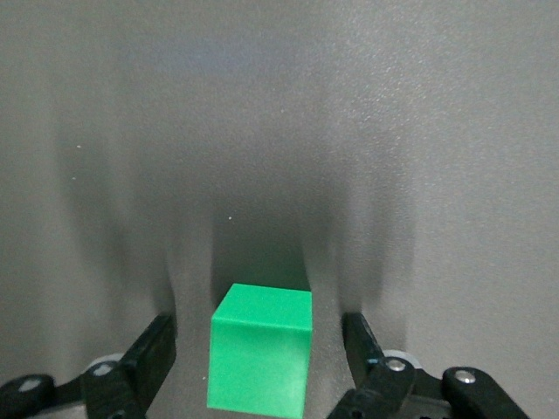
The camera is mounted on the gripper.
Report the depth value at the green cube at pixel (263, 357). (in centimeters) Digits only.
11.7

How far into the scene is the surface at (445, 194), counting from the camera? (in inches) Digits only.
5.2

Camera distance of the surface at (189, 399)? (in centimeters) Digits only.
15.1

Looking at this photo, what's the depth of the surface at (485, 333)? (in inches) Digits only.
5.4

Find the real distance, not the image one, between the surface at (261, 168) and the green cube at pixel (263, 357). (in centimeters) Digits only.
7.0

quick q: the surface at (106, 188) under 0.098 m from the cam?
No.

